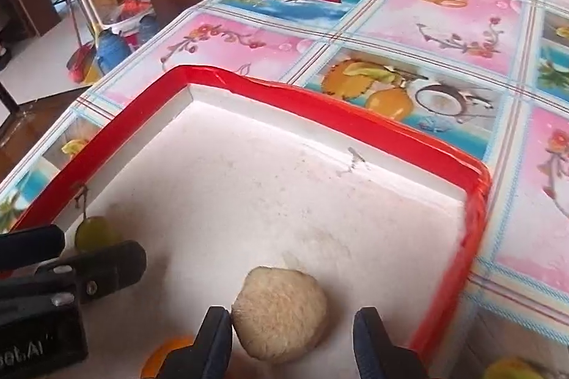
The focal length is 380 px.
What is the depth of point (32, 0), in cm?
236.4
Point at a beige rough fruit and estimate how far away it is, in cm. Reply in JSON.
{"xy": [282, 322], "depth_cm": 12.1}
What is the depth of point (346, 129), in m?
0.182
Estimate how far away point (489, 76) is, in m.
0.218
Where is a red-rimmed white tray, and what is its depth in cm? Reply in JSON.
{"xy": [322, 102], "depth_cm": 18.0}
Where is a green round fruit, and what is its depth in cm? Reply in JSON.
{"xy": [96, 233], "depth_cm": 16.6}
